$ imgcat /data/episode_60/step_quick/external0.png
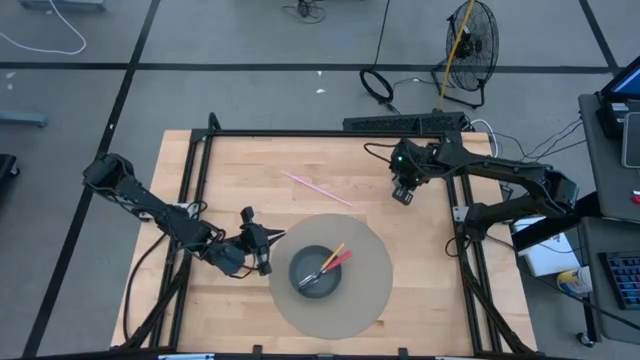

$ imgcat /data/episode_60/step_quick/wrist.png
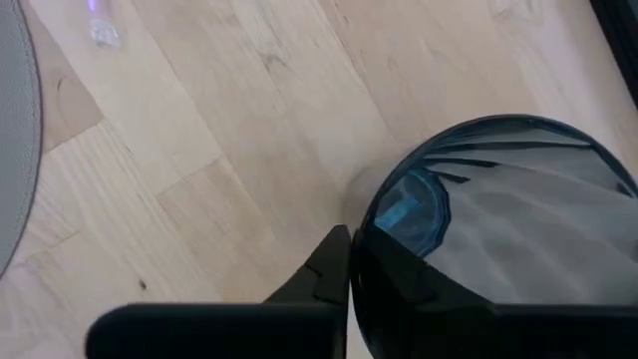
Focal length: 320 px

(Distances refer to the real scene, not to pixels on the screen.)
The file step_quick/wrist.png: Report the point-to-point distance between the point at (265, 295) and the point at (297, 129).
Looks like 10.6 cm.
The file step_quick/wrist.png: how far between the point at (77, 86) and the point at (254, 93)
About 10.0 cm apart.
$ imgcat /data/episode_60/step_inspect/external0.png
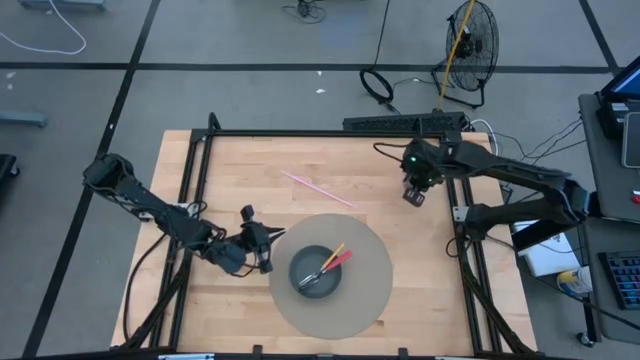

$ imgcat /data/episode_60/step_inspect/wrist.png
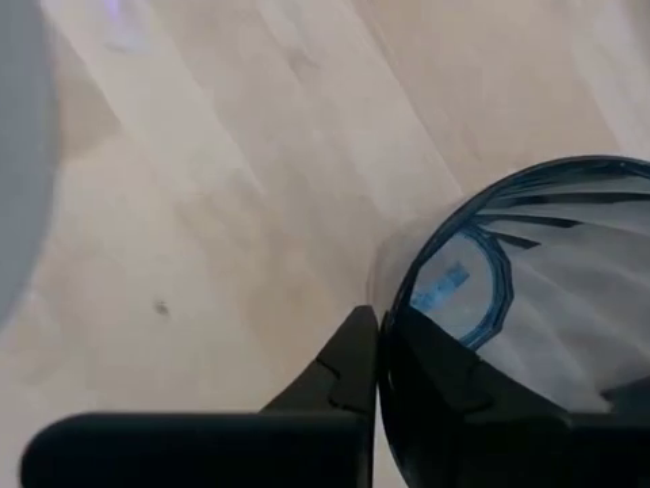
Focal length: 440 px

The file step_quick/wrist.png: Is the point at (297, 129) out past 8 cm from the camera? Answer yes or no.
yes
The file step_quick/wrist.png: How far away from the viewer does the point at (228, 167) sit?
It's 19.5 cm away.
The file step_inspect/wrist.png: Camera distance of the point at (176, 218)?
It's roughly 24.0 cm from the lens.
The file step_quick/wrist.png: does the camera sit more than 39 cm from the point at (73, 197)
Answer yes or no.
no
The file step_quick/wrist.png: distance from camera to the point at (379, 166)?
The point at (379, 166) sits about 20.6 cm away.
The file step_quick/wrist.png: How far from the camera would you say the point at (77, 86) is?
Approximately 18.2 cm.
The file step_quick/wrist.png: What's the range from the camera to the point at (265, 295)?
That's 20.2 cm.
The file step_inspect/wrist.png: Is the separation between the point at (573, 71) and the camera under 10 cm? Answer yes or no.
no
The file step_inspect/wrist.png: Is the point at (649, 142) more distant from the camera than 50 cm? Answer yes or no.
no
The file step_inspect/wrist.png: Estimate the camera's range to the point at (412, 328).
Estimated at 8.7 cm.
